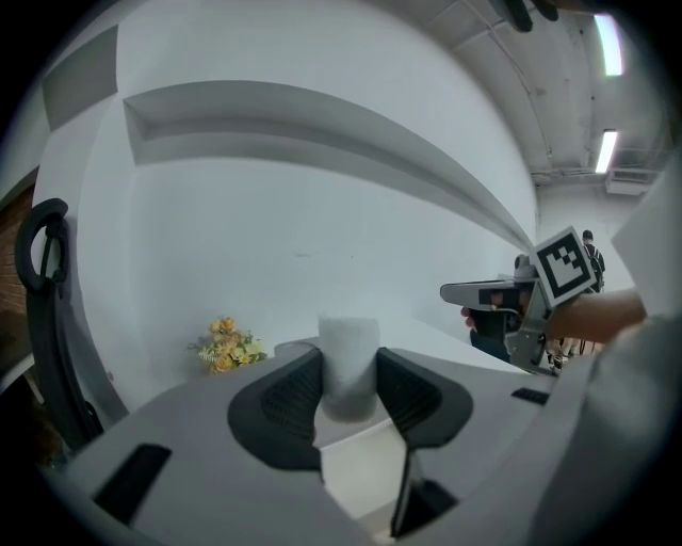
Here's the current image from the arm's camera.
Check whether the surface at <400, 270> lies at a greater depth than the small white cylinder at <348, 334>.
yes

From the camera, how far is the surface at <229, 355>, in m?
roughly 0.280 metres

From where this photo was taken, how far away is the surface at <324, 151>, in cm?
roughly 45.0 centimetres

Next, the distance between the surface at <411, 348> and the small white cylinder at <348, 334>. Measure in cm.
roughly 49.5 centimetres

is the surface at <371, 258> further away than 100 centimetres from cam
no

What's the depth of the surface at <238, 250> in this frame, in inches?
roughly 15.8 inches

